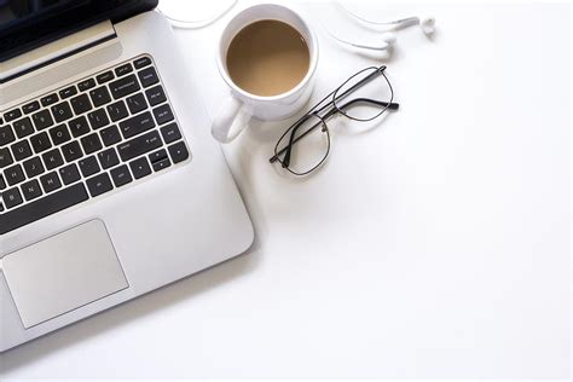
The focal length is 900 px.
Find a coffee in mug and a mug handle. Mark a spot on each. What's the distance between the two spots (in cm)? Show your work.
Coffee in mug: pixel (267, 58), depth ~ 79.0 cm
Mug handle: pixel (230, 120), depth ~ 75.7 cm
Gap across the image ~ 6.5 cm
Depth gap = 79.0 - 75.7 = 3.3 cm
Total distance = sqrt(gap across the image**2 + depth gap**2) = sqrt(6.5**2 + 3.3**2) = 7.3 cm
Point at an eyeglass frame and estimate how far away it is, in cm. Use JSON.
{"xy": [331, 114], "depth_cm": 83.3}
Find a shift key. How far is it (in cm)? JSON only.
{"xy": [139, 145], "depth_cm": 79.4}
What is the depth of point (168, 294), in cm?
83.1
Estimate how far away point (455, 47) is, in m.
0.834
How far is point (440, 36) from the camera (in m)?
0.836
